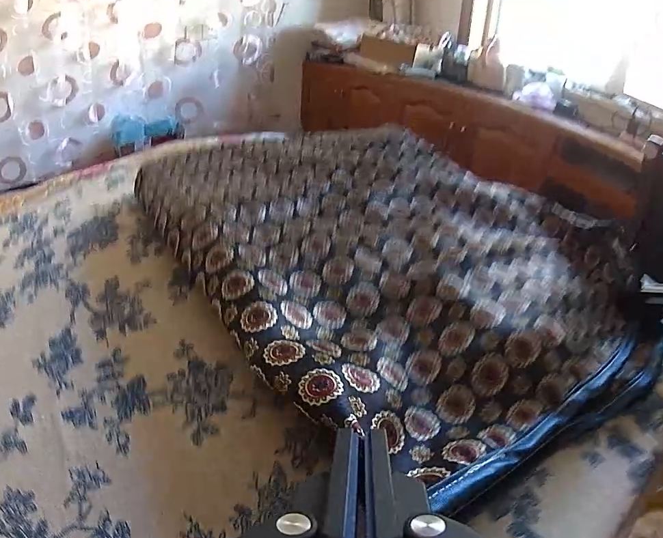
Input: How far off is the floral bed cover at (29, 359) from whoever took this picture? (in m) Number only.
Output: 0.178
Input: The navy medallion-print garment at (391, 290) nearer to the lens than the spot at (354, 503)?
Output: no
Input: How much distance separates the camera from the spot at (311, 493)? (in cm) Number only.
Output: 8.5
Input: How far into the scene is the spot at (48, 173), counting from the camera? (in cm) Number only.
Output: 165.6
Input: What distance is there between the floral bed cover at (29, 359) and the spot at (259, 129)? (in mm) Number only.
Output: 2192
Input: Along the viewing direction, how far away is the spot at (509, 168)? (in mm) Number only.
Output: 1363
